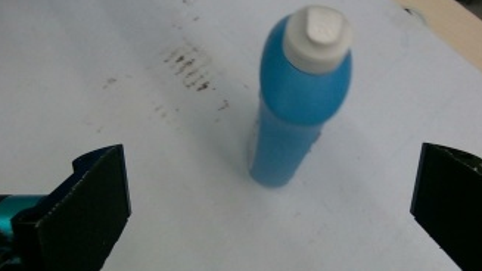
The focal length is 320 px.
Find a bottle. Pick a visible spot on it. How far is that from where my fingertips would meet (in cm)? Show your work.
Where the fingertips would meet: pixel (260, 156), depth: about 11.2 cm
Bottle: pixel (299, 109), depth: about 17.1 cm
Ahead = object depth - fingertip depth = 17.1 - 11.2 = 5.9 cm
Right of the fingertips: about 2.6 cm
Down from the fingertips: about -2.2 cm
Distance = sqrt(ahead^2 + right^2 + down^2) = sqrt(5.9^2 + 2.6^2 + (-2.2)^2) = 6.8 cm
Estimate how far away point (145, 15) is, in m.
0.388
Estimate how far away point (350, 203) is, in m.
0.309
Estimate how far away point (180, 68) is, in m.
0.362
